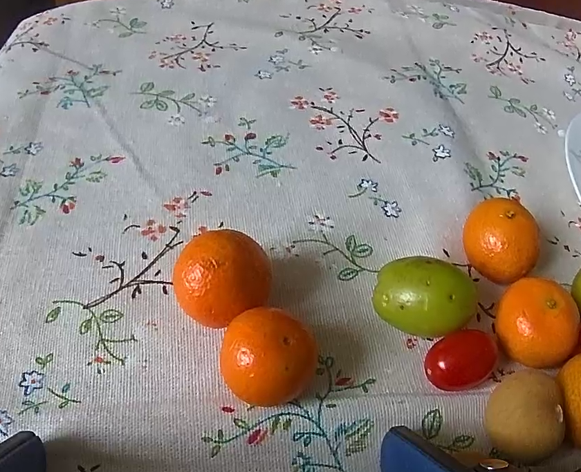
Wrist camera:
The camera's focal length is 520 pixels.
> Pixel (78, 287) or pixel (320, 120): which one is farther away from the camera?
pixel (320, 120)
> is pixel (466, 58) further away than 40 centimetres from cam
no
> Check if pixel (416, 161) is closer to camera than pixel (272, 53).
yes
